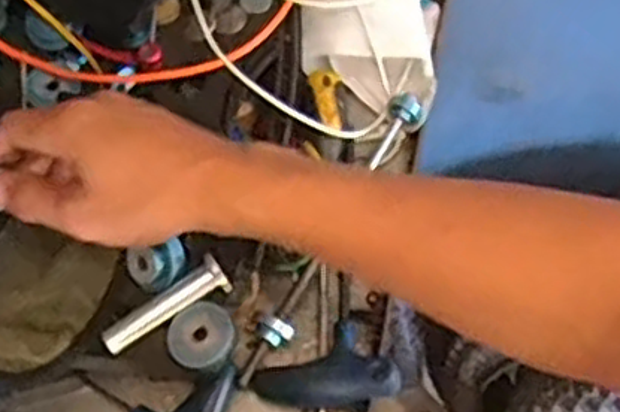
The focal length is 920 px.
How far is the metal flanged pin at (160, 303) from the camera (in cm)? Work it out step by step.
Edges: (107, 352), (222, 270)
Physical size ~ 8.1 cm
Size in pixels = sqrt((222 - 107)**2 + (352 - 270)**2) = 141 px
Distance = focal length * physical size / size in pixels = 920 * 8.1 / 141 = 52.9 cm
